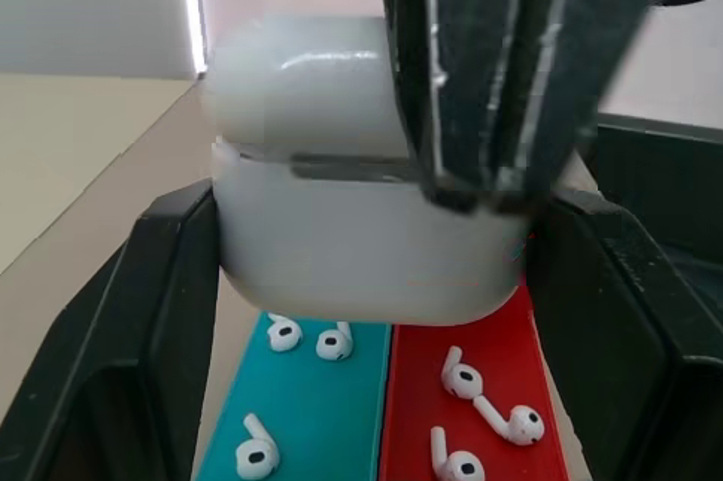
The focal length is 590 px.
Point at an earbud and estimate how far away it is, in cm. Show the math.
Location: (458, 471)
Endpoints: (438, 480), (462, 451)
Size in the image = sqrt((462 - 438)^2 + (480 - 451)^2) = 38 px
True size: about 1.4 cm
Distance from the camera = focal length * true size / size in the image = 590 * 1.4 / 38 = 21.7 cm
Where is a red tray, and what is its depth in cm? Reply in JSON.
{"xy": [422, 349], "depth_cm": 28.0}
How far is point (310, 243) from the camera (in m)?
0.091
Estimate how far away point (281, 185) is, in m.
0.088
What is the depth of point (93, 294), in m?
0.067
